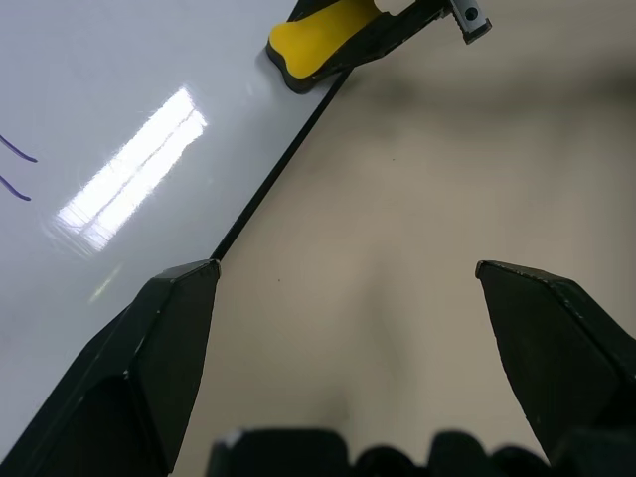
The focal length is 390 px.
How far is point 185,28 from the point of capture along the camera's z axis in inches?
7.65

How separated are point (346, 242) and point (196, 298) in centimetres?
10.9

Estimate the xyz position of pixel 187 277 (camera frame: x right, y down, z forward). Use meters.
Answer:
(-0.027, 0.008, 0.080)

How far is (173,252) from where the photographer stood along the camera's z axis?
0.538 ft

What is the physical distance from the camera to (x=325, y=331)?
0.159m

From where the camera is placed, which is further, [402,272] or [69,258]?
[402,272]

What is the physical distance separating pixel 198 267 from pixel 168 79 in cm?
13.1

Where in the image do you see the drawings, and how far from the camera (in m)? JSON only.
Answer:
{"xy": [21, 154], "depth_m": 0.143}

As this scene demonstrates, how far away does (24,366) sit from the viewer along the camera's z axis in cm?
12.9

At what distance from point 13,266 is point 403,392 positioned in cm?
14.5

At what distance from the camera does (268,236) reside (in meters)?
0.186

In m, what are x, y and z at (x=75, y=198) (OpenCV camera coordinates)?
(-0.093, -0.016, 0.149)

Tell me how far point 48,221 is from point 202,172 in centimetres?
6.4

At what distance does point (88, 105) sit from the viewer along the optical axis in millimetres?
160

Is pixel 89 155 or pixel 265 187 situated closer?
pixel 89 155

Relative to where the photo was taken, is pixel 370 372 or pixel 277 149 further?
pixel 277 149

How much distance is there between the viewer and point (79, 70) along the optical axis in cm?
16.1

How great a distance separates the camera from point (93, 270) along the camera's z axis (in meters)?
0.147
